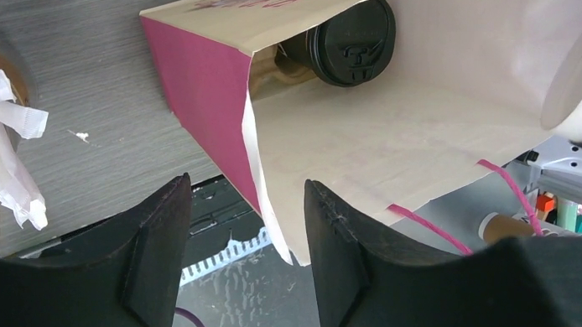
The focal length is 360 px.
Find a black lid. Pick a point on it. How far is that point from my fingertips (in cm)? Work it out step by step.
Where the fingertips would meet: pixel (246, 184), depth ≈ 14.9 cm
Black lid: pixel (352, 41), depth ≈ 32.6 cm
Forward = object depth - fingertip depth = 32.6 - 14.9 = 17.7 cm
Right of the fingertips ≈ 9.3 cm
Down from the fingertips ≈ -10.7 cm
Distance = sqrt(forward^2 + right^2 + down^2) = sqrt(17.7^2 + 9.3^2 + (-10.7)^2) = 22.7 cm
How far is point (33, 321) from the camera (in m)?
0.048
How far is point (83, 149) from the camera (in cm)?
37.7
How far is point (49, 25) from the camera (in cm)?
33.1
